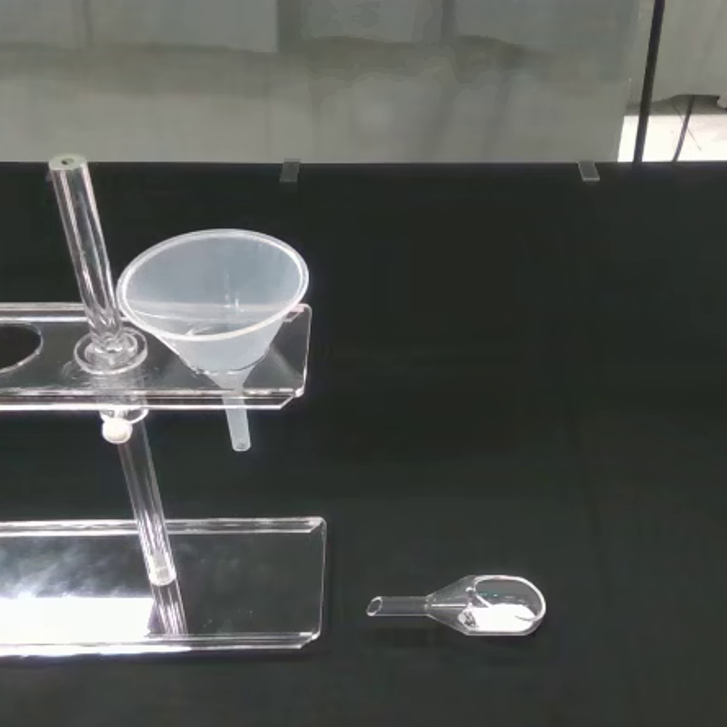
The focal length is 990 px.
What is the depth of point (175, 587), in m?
0.62
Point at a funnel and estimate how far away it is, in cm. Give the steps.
Location: (211, 293)
Endpoints: (170, 349), (255, 232)
Span in pixels = √((255 - 170)² + (349 - 232)²) = 145 px
Actual span ≈ 7.4 cm
Distance = focal length · actual span / span in pixels = 990 · 7.4 / 145 = 50.5 cm
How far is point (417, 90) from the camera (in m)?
1.33
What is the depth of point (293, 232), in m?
0.94
